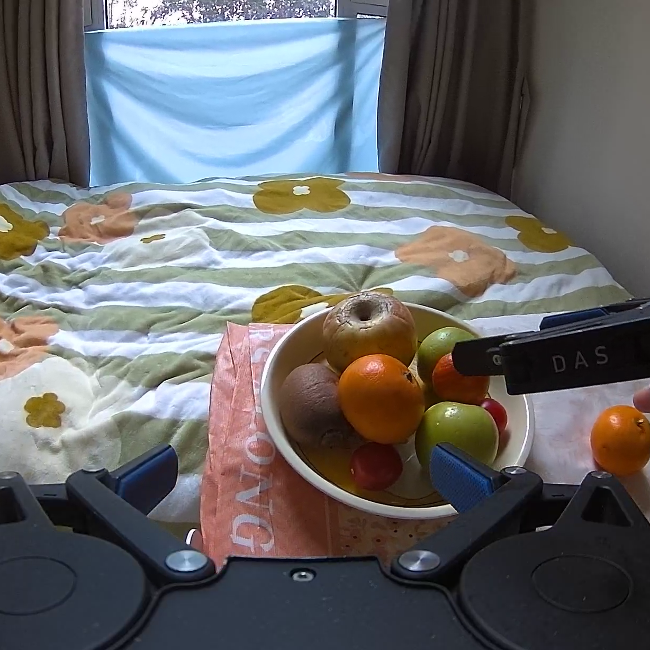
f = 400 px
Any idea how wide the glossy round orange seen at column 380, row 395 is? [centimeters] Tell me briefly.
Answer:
Looks like 5.6 cm.
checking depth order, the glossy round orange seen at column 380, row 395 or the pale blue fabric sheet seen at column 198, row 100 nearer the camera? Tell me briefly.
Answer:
The glossy round orange is closer to the camera.
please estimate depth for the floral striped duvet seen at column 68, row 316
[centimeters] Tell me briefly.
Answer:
Its depth is about 69.4 cm.
